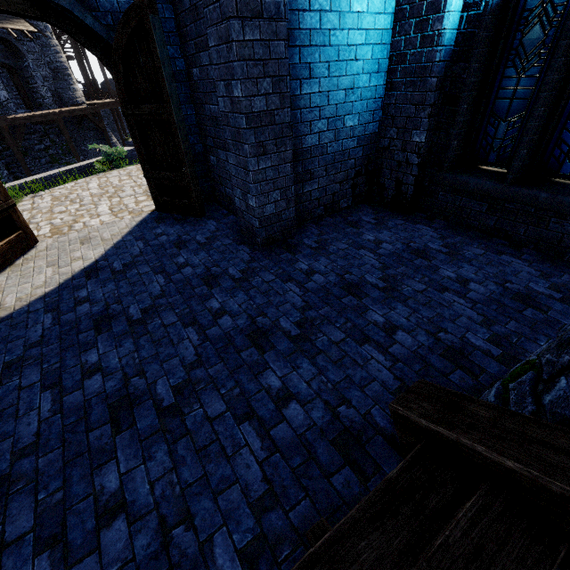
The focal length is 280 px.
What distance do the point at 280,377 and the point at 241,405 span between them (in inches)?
18.4

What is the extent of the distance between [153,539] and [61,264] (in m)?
4.84

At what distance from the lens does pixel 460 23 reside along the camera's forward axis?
13.7 feet

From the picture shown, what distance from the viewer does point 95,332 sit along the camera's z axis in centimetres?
358

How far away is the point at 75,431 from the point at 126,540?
1.11m

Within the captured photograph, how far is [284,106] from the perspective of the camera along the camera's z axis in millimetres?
4109

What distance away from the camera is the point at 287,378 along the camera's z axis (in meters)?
2.86

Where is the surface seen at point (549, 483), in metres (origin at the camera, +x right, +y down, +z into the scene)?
(1.15, 0.86, 1.24)

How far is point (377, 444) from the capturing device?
90.9 inches

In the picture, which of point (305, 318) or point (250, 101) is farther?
point (250, 101)

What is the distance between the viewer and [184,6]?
184 inches

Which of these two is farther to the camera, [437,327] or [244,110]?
[244,110]

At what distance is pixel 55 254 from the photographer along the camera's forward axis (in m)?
5.39

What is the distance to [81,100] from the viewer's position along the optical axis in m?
23.8

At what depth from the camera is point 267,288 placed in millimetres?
4109

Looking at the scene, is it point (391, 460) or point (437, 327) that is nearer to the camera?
point (391, 460)

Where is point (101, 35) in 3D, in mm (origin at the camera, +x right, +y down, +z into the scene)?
(-3133, -4256, 4855)

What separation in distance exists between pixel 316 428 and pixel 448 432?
1.11 metres

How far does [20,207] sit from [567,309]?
1181 centimetres

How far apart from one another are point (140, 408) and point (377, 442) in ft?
7.09

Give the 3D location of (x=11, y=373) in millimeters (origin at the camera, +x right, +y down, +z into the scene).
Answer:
(-3014, 975, 3137)

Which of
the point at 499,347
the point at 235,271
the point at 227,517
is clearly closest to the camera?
the point at 227,517

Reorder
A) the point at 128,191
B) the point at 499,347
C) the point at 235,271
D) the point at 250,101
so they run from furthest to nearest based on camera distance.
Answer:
the point at 128,191 > the point at 235,271 > the point at 250,101 > the point at 499,347
